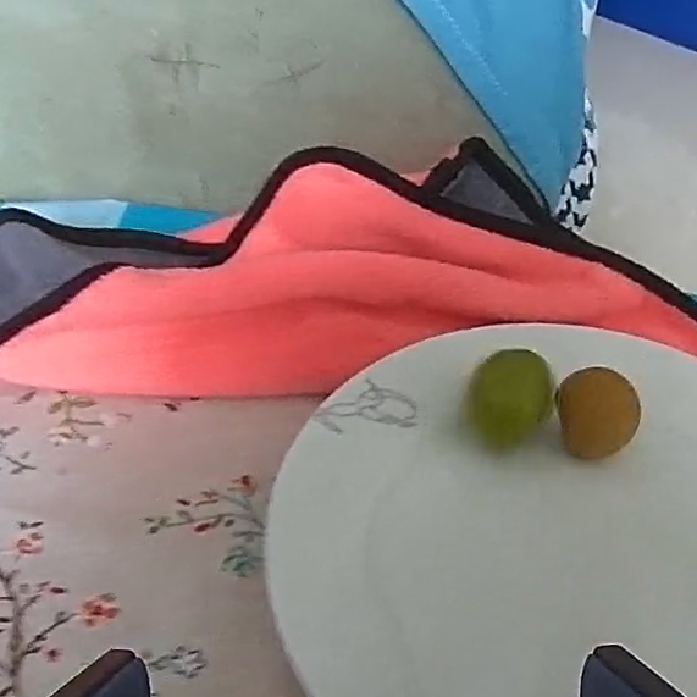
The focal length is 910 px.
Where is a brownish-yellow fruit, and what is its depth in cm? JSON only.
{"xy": [599, 411], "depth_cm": 28.8}
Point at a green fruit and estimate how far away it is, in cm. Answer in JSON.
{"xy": [508, 399], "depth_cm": 28.9}
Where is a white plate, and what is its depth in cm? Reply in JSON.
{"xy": [490, 580], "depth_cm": 26.0}
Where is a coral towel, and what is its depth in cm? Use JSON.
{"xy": [368, 299], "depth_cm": 31.8}
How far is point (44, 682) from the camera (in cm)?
22.4
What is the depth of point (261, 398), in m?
0.31
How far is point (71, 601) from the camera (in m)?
0.24
